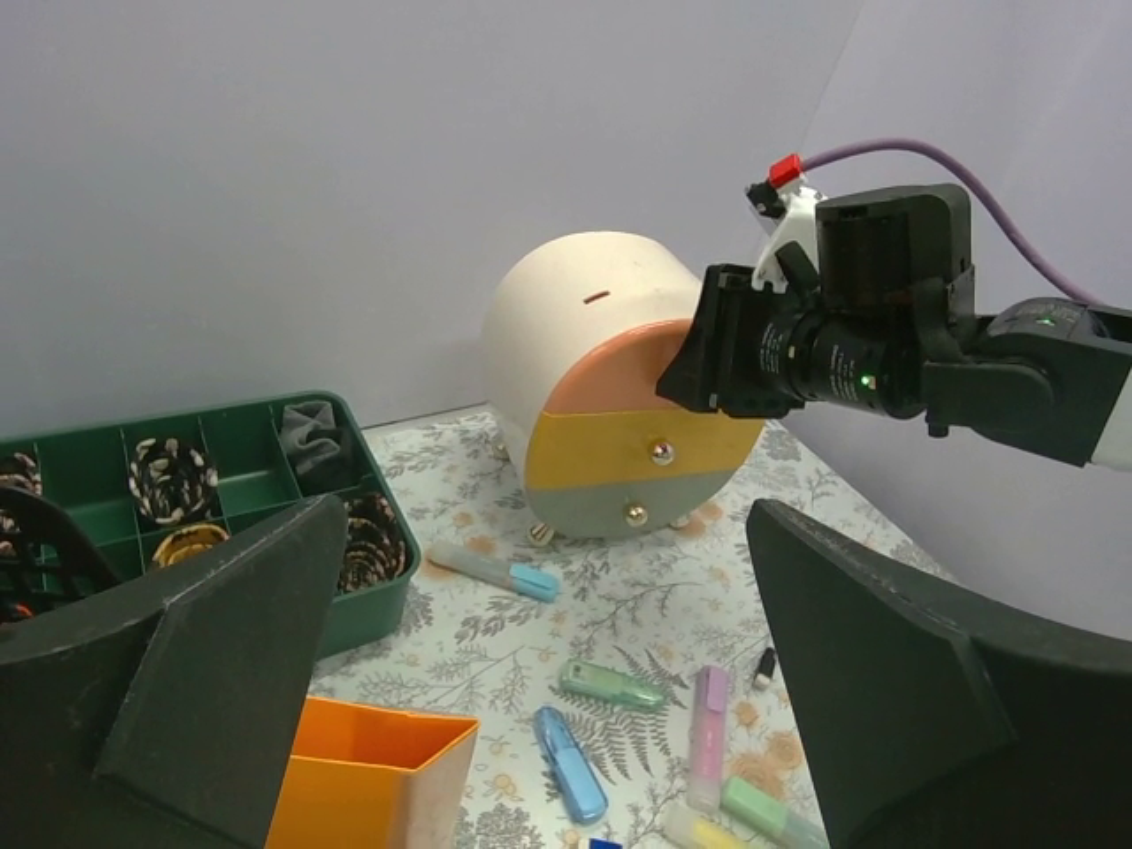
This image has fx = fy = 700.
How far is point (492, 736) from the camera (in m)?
0.51
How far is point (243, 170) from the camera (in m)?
0.53
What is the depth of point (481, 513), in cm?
68.4
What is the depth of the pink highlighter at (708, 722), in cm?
54.4
